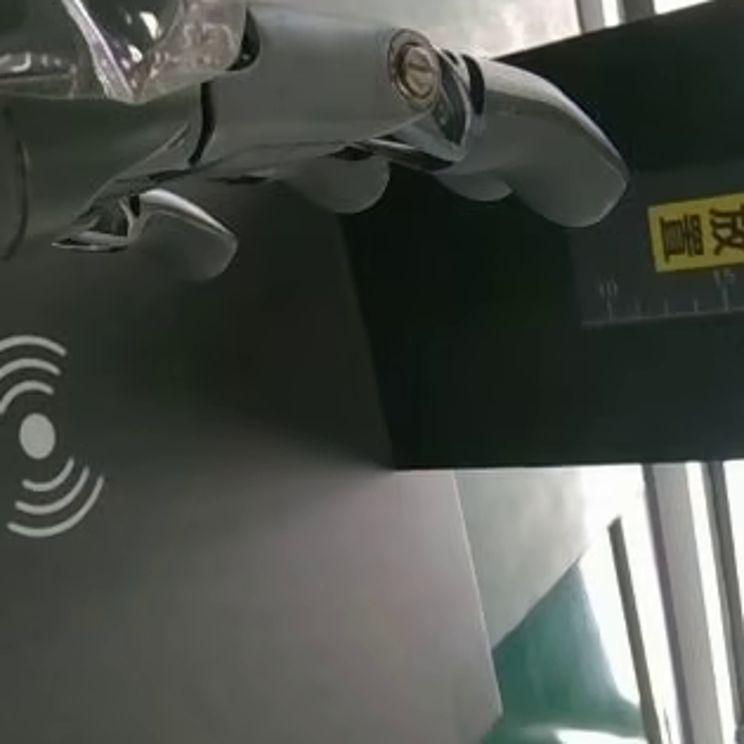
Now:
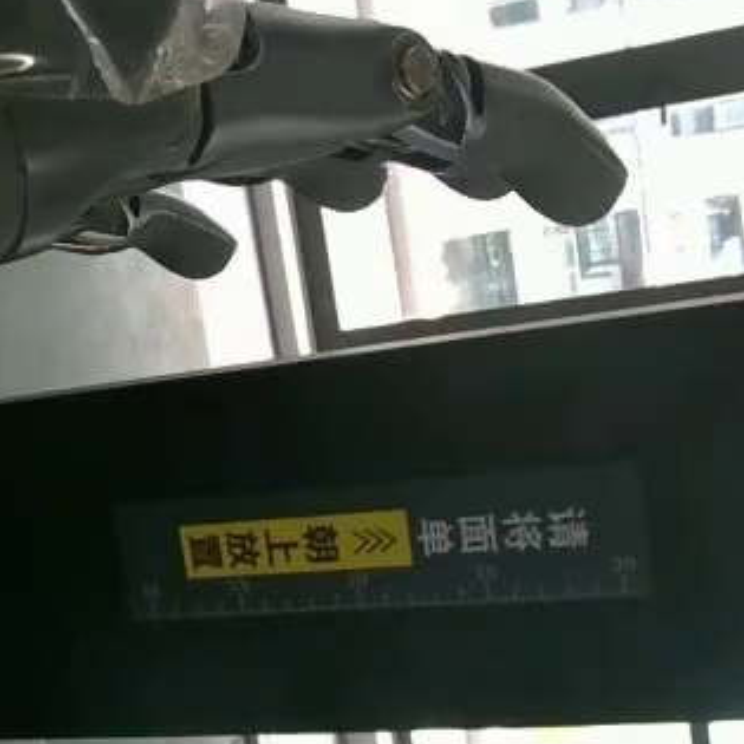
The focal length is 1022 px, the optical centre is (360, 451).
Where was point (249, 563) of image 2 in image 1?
[739, 247]
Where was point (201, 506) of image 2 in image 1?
[684, 178]
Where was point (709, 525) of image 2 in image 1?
out of view
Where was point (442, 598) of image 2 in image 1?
out of view
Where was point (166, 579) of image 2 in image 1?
[627, 274]
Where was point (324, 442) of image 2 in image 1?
out of view
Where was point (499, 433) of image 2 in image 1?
out of view
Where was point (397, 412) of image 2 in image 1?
out of view
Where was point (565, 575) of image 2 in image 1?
out of view
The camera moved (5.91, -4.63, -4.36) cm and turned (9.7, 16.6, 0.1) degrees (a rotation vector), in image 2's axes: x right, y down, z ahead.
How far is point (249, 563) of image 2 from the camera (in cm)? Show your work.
In image 1: (739, 247)
Lens distortion: small
Corrected for the turn = (739, 247) rotated by (-9.7, -16.6, -0.1) degrees = (422, 430)
Parallax in x = 422 - 249 = 173 px
Pixels from centre = 422 - 360 = 62 px
Depth = (focal length × move right - pixels from centre × move ahead) / parallax = (1022 × 5.91 - 62 × (-4.36)) / 173 = (6040.02 - (-270.32)) / 173 = 6310.34 / 173 = 36.5 cm
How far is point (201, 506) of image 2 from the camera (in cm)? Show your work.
In image 1: (684, 178)
Lens distortion: small
Corrected for the turn = (684, 178) rotated by (-9.7, -16.6, -0.1) degrees = (372, 366)
Parallax in x = 372 - 201 = 171 px
Pixels from centre = 372 - 360 = 12 px
Depth = (focal length × move right - pixels from centre × move ahead) / parallax = (1022 × 5.91 - 12 × (-4.36)) / 171 = (6040.02 - (-52.32)) / 171 = 6092.34 / 171 = 35.6 cm
